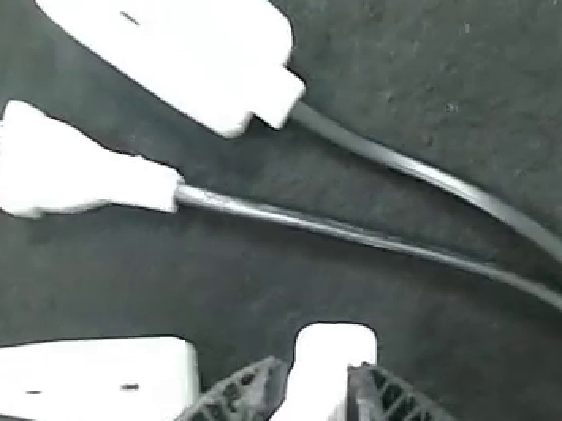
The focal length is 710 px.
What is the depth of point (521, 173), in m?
0.167
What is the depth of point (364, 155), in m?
0.165
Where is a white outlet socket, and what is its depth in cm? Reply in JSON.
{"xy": [165, 18], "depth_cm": 14.8}
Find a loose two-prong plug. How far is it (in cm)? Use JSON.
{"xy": [54, 176], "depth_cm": 15.9}
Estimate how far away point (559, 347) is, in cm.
16.8
